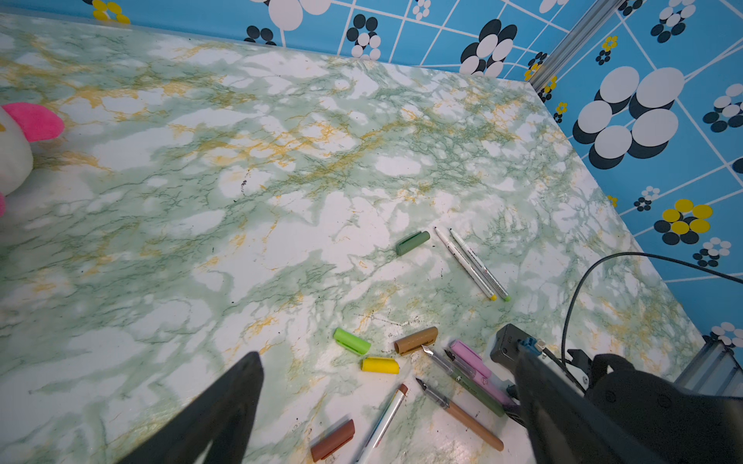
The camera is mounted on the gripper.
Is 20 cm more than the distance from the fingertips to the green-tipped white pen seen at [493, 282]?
No
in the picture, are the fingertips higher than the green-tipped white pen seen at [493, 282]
No
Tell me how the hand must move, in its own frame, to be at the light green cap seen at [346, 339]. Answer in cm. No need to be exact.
4 cm to the left / 15 cm down / 14 cm forward
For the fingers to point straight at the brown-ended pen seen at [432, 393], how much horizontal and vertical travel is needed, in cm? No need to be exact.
5 cm to the right / 21 cm down
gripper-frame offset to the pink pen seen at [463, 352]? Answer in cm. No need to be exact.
10 cm to the right / 20 cm down / 15 cm forward
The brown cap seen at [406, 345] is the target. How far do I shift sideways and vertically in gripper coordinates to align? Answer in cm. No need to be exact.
2 cm to the right / 17 cm down
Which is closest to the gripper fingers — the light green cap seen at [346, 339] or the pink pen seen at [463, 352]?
The light green cap
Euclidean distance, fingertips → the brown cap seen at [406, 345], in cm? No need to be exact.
Approx. 23 cm
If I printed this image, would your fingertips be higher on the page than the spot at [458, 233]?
No
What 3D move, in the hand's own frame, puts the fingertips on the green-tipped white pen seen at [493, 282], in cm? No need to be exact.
16 cm to the right / 17 cm down / 24 cm forward
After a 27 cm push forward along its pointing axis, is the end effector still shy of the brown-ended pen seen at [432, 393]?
No
